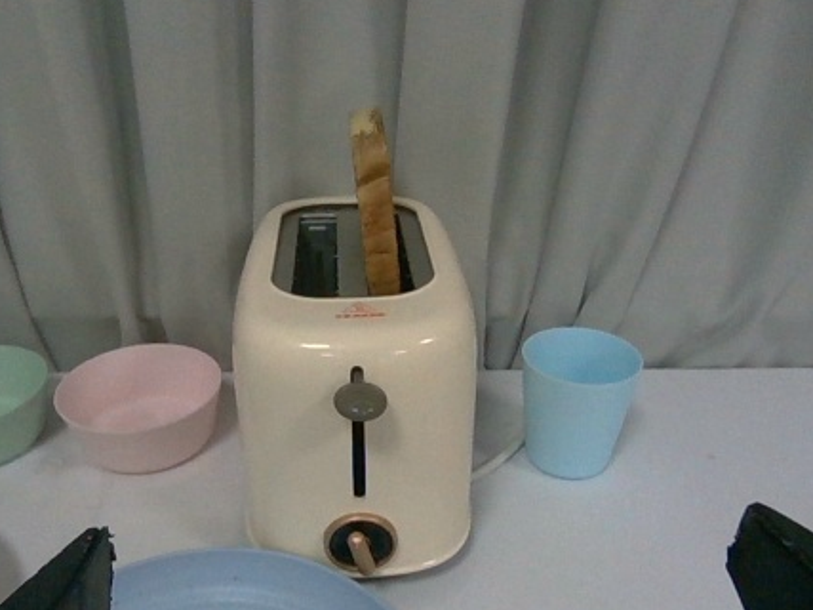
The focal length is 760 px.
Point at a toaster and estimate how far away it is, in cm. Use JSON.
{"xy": [356, 382], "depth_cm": 35.8}
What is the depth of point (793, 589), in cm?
8.6
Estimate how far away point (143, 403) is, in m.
0.595
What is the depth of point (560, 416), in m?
0.487
